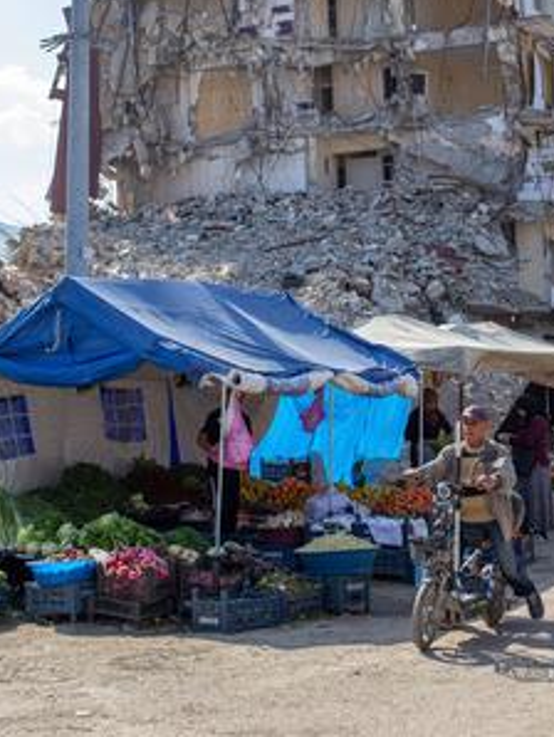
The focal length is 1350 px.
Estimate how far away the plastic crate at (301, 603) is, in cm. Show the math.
Endpoints: (285, 605), (322, 600)
True size ≈ 29.8 cm
Size in the image = √((322 - 285)² + (605 - 600)²) = 37 px
Distance = focal length × true size / size in the image = 1350 × 29.8 / 37 = 1087.3 cm
